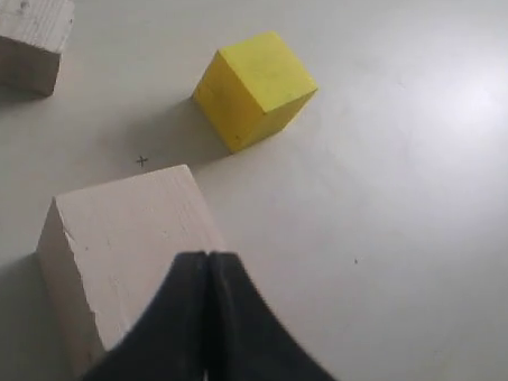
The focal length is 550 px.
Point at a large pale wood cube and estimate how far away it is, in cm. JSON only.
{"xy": [112, 238], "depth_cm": 27.6}
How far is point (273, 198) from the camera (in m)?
0.426
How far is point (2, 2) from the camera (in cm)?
36.5
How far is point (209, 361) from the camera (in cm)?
10.4
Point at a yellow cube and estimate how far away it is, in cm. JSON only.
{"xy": [255, 86], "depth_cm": 39.4}
